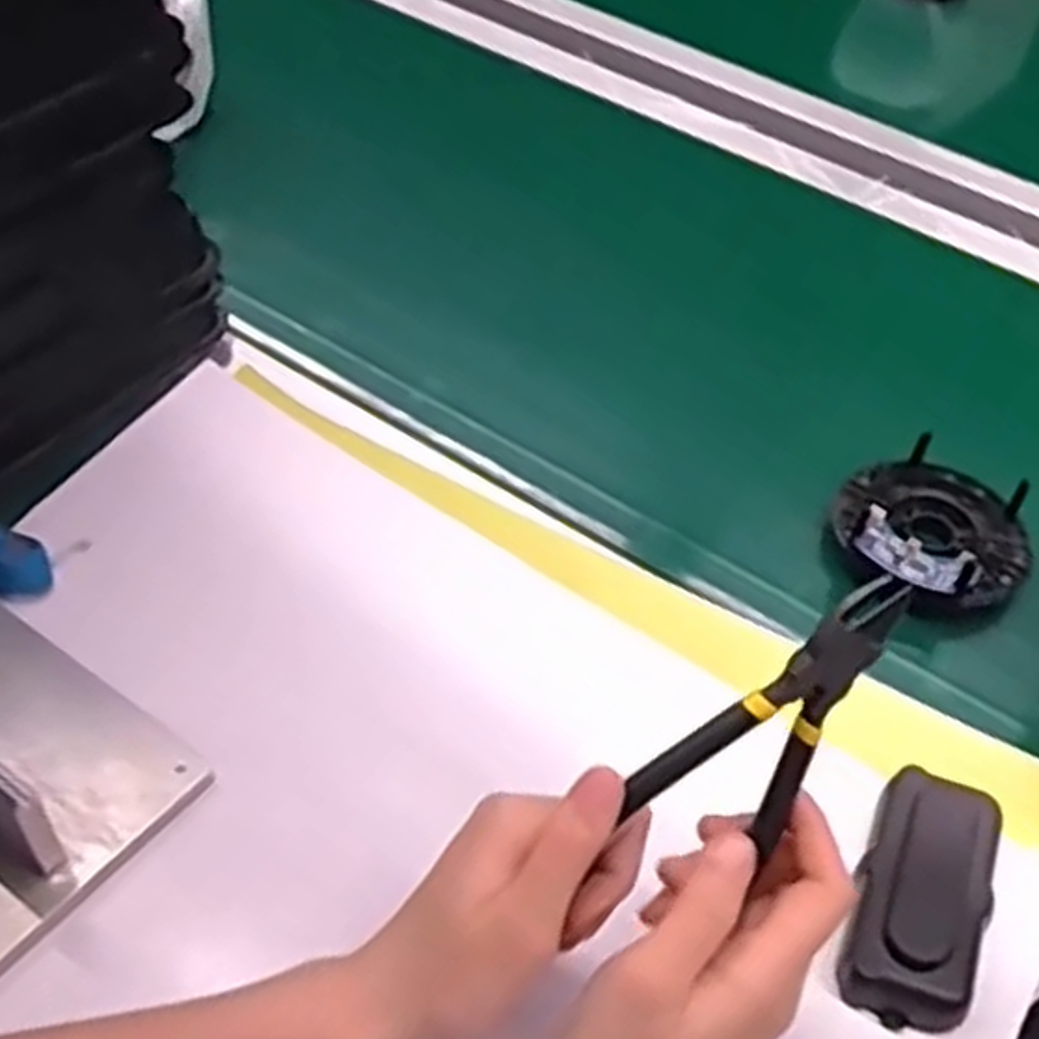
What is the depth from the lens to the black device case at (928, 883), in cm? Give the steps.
Edges: (949, 781), (893, 1029)
Physical size across the line of sight ≈ 10.3 cm
Size in pixels = √((949 - 893)² + (1029 - 781)²) = 254 px
Focal length ≈ 1230 px
Depth = focal length × physical size / size in pixels = 1230 × 10.3 / 254 = 49.9 cm
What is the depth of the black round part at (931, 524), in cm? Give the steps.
Edges: (844, 482), (1029, 573)
Physical size across the line of sight ≈ 10.8 cm
Size in pixels = √((1029 - 844)² + (573 - 482)²) = 206 px
Depth = focal length × physical size / size in pixels = 1230 × 10.8 / 206 = 64.5 cm
